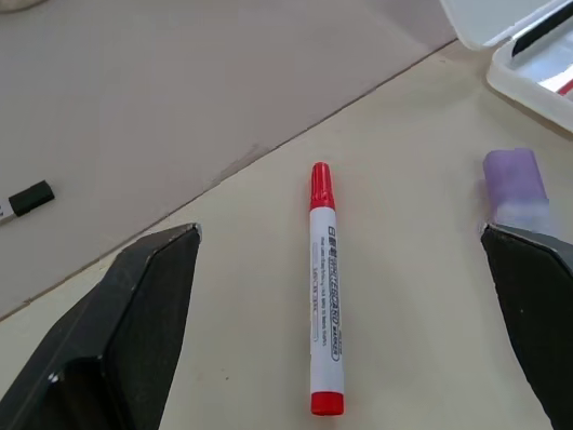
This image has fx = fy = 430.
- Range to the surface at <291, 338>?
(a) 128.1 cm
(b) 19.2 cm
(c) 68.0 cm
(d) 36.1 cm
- b
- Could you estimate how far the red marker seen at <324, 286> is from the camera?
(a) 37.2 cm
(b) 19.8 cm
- b
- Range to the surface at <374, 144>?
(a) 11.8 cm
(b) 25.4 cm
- b
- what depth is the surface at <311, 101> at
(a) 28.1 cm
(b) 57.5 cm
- a
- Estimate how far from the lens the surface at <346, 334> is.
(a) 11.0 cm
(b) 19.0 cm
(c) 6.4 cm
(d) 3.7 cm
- b
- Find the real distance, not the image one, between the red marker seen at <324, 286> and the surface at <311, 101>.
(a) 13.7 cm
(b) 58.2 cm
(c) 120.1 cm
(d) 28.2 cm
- a
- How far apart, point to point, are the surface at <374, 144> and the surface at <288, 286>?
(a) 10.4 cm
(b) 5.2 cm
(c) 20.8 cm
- a
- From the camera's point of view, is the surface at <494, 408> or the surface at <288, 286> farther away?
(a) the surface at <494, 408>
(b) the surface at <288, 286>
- b
